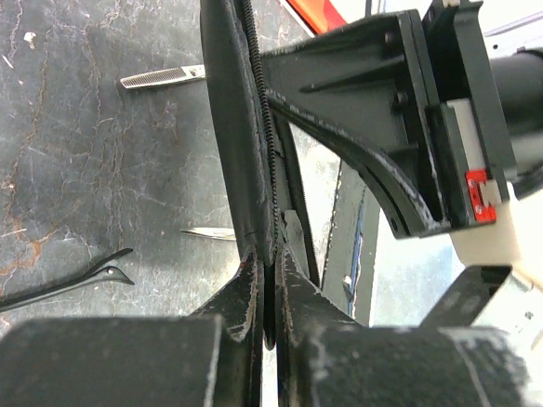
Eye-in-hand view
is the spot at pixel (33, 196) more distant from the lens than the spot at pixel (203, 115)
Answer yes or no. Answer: no
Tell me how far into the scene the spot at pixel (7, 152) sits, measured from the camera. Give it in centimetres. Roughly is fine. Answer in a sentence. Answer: The camera is 22 centimetres from the spot at pixel (7, 152).
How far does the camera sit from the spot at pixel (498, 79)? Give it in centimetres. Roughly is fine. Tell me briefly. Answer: Estimated at 15 centimetres.
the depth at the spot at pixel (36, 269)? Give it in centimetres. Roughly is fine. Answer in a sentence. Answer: I'd estimate 22 centimetres.
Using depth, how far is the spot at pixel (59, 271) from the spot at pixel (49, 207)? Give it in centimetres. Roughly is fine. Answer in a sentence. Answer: My estimate is 4 centimetres.
